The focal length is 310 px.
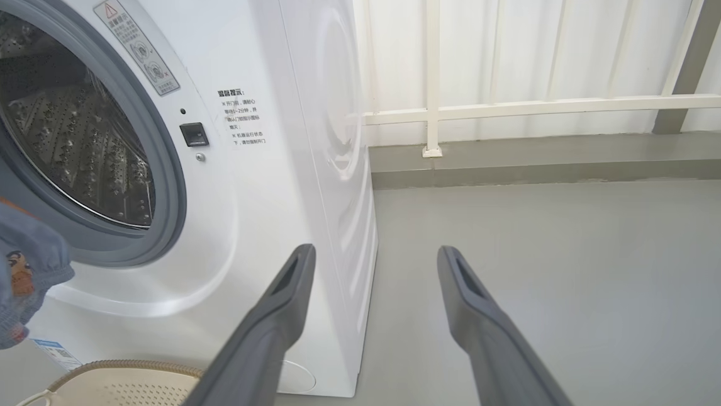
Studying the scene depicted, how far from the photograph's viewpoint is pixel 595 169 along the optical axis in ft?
3.033

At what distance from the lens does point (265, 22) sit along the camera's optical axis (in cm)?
22.6

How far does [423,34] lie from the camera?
91.9 cm

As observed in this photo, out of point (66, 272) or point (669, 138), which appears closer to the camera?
point (66, 272)

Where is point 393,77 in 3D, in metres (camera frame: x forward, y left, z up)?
(0.994, -0.108, 0.404)

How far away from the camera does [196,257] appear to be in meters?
0.375

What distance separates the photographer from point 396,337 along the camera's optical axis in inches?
22.80

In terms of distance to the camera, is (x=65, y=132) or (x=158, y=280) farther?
(x=65, y=132)

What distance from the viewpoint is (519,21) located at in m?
0.884

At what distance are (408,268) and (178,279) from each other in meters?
0.485

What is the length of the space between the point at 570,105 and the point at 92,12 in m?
1.137

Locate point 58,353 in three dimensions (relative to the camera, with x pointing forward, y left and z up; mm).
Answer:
(529, 540, -268)

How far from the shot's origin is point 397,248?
80.2 cm

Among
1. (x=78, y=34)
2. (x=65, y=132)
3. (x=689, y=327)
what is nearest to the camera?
(x=78, y=34)

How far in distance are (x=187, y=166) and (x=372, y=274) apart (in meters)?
0.483

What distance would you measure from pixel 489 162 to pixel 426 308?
59.0 centimetres

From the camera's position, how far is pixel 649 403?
40.9cm

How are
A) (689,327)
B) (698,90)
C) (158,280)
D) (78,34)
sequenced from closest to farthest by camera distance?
(78,34), (158,280), (689,327), (698,90)

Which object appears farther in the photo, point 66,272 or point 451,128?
point 451,128

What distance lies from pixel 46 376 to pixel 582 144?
1572mm

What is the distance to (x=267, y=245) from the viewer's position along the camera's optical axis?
323 millimetres

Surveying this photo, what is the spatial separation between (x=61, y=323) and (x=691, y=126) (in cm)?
178.2

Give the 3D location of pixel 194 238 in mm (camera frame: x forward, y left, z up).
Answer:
(361, 194, -42)
